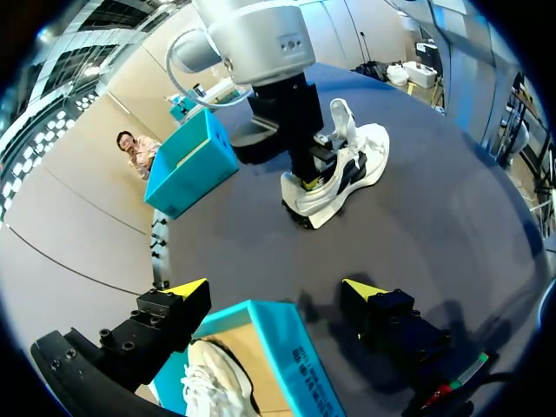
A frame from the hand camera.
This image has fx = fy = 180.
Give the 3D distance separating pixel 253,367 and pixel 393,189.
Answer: 45.1 centimeters.
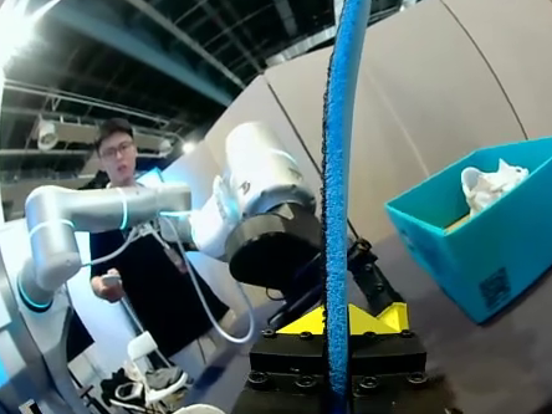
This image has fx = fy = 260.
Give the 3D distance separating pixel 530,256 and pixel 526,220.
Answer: 5.0 centimeters.
